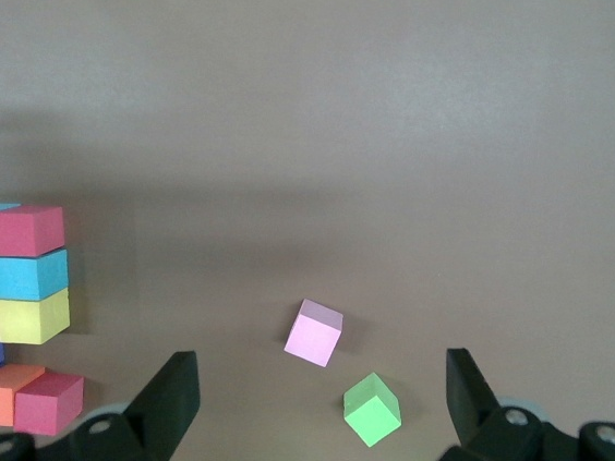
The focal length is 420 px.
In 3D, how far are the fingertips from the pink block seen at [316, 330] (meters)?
Approx. 0.436 meters
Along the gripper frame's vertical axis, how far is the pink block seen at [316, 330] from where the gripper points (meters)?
Down 0.167 meters
